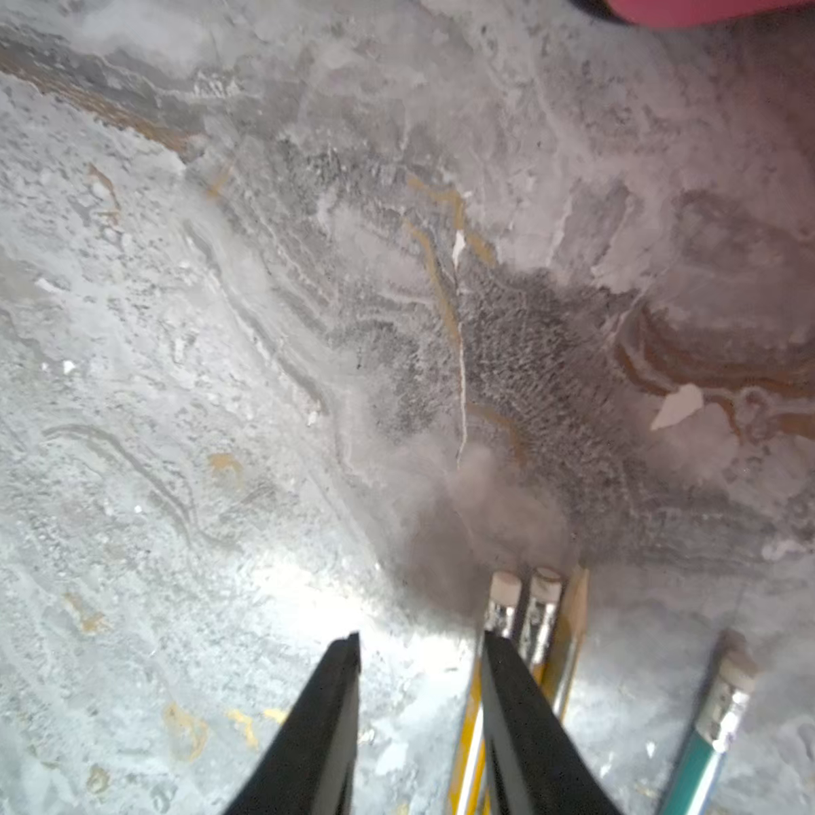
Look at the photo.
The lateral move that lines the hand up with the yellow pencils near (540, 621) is 1in to the right.
